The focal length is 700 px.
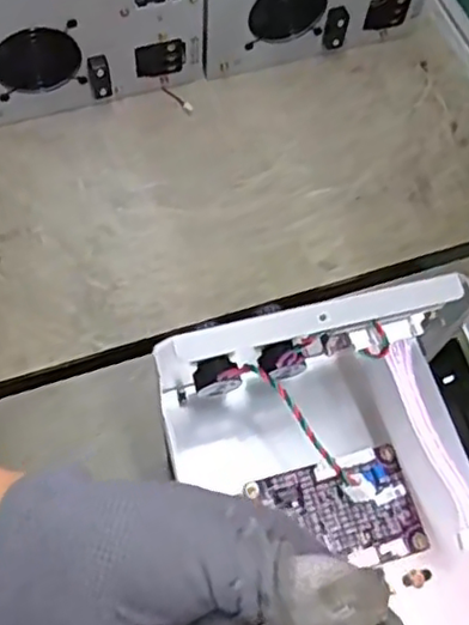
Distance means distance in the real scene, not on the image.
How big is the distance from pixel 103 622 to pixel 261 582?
0.172ft

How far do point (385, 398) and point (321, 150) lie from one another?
340 mm

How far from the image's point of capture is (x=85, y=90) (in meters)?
0.729

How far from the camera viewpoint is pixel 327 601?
0.769ft

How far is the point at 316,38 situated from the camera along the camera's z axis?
2.515 feet

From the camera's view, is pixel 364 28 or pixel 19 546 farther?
pixel 364 28

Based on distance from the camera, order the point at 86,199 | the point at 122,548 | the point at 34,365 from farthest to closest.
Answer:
1. the point at 86,199
2. the point at 34,365
3. the point at 122,548

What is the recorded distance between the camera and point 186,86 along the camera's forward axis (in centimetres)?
76.8

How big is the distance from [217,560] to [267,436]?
26.9 cm

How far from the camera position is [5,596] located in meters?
0.243

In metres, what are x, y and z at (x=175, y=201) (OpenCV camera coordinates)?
(-0.062, -0.116, 0.724)

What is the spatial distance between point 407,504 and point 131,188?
0.435 m

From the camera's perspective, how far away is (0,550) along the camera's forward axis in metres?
0.245

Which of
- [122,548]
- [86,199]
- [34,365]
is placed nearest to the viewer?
[122,548]

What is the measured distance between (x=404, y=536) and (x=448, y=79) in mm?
574

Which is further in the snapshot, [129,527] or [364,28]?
[364,28]

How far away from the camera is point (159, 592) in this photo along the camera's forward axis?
0.241m

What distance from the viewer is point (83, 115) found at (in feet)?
2.464

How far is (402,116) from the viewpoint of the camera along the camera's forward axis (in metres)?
0.777

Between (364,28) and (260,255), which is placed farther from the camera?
(364,28)

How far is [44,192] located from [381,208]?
35.1 cm

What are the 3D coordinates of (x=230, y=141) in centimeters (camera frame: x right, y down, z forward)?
(-0.4, -18.5, 74.7)

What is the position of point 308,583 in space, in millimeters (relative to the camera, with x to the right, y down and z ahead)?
(23, 85, 238)
